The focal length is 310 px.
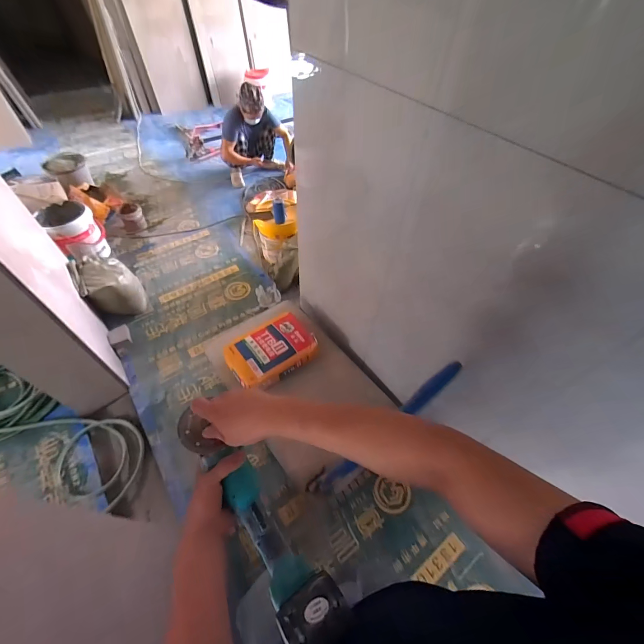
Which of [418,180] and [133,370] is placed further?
[133,370]

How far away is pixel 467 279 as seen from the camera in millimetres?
1071

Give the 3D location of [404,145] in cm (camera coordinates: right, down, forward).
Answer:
(37.6, -80.5, 142.8)

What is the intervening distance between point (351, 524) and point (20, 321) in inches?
65.35

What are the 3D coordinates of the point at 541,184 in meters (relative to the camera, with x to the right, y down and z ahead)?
(0.536, -0.335, 0.763)

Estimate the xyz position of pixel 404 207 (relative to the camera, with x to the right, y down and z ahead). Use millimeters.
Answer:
(368, -509, 1391)

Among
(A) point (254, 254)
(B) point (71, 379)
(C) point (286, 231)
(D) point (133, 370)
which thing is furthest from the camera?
(A) point (254, 254)

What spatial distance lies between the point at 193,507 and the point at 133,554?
60.2 centimetres

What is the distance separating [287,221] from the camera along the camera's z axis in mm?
1922

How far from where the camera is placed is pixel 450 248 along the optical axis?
1.14m

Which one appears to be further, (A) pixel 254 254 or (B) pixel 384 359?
(A) pixel 254 254

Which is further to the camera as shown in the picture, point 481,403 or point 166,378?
point 166,378

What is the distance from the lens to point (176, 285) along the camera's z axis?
206.3cm

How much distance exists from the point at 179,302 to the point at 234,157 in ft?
4.26

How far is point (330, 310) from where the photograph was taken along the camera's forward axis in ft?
5.66

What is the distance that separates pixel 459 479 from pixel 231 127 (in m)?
2.76

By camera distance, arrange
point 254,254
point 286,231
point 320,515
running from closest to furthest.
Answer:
point 320,515 → point 286,231 → point 254,254

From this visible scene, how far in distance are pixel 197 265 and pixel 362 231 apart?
1.23 metres

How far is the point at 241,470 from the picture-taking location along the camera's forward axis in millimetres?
484

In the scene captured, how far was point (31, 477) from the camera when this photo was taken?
1411 mm

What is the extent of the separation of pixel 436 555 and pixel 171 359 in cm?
154.1

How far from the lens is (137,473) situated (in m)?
1.42

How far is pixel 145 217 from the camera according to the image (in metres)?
2.41
